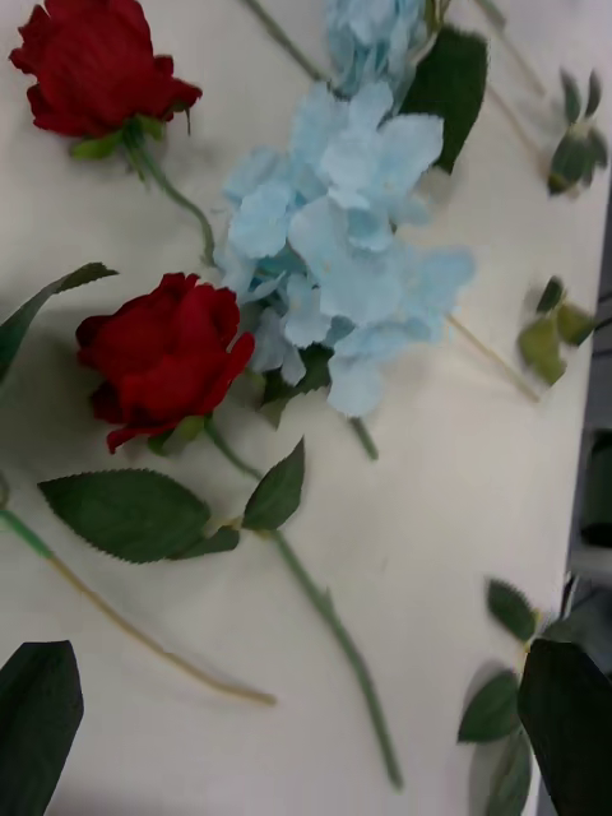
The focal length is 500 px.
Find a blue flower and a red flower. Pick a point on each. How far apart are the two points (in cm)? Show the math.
Blue flower: pixel (362, 43), depth ≈ 32.5 cm
Red flower: pixel (158, 361), depth ≈ 21.5 cm
Difference in the image plane ≈ 24.2 cm
Depth difference = 32.5 - 21.5 = 11.0 cm
Total distance = √(difference in the image plane² + depth difference²) = √(24.2² + 11.0²) = 26.6 cm
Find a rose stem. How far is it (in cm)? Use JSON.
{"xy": [96, 599], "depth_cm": 24.4}
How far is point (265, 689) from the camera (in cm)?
26.7
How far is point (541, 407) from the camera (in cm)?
40.6
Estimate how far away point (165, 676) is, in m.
0.25
